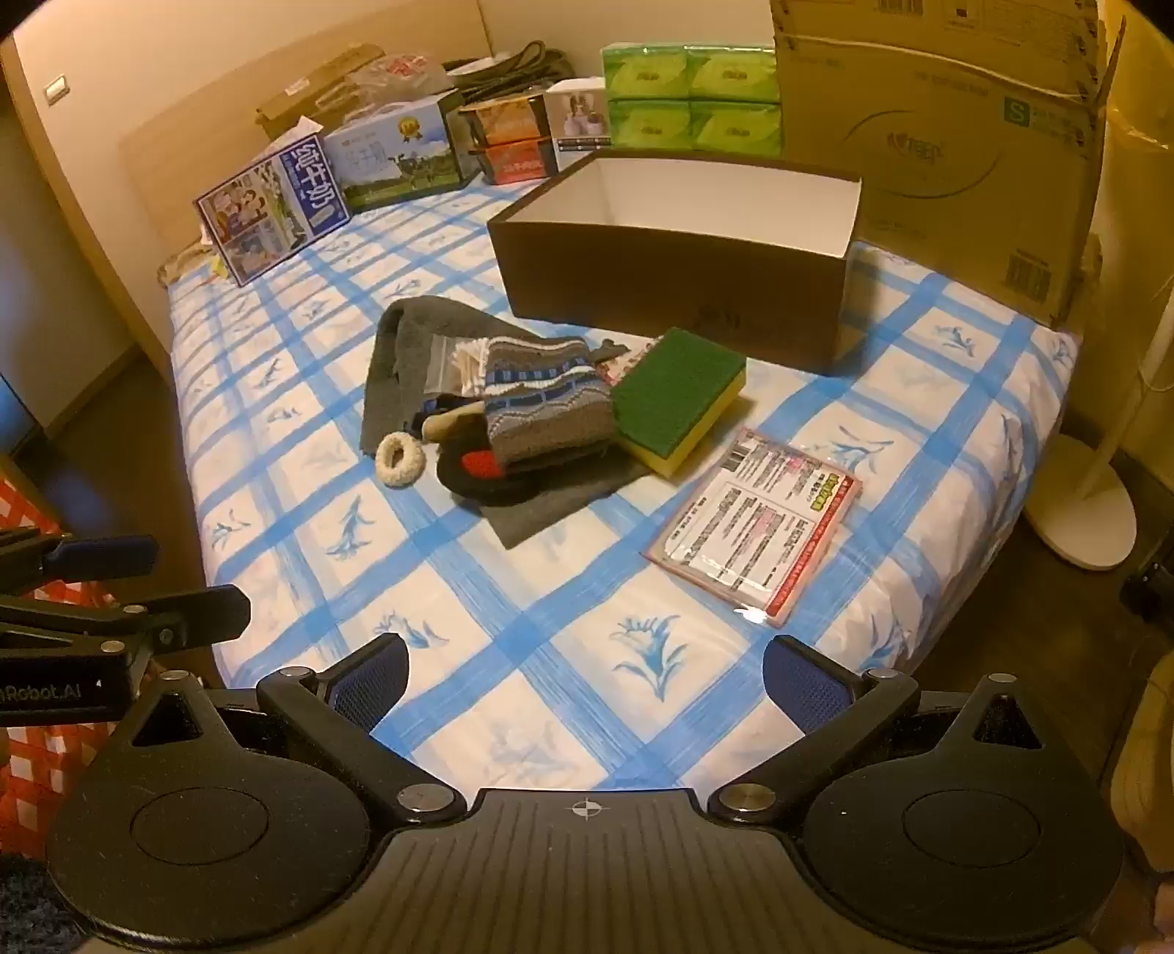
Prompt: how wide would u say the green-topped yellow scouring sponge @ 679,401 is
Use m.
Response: 0.076 meters.

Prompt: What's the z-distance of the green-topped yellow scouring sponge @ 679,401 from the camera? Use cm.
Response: 39.3 centimeters.

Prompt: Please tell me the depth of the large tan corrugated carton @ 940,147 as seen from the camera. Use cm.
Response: 41.1 centimeters.

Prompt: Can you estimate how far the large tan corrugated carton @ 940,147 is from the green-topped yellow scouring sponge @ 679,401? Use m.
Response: 0.450 meters.

